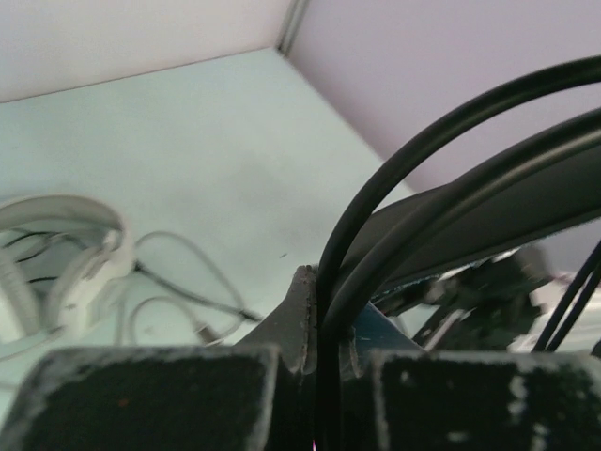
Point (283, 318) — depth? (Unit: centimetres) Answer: Maybe 9.6 centimetres.
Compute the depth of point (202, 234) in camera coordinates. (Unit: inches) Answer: Roughly 26.2 inches from the viewpoint.
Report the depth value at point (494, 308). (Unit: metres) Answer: The depth is 0.425 metres.
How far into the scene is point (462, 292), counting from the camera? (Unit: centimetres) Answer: It's roughly 41.1 centimetres from the lens.
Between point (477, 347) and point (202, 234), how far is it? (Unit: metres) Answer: My estimate is 0.439 metres.
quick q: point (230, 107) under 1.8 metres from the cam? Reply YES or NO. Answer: YES
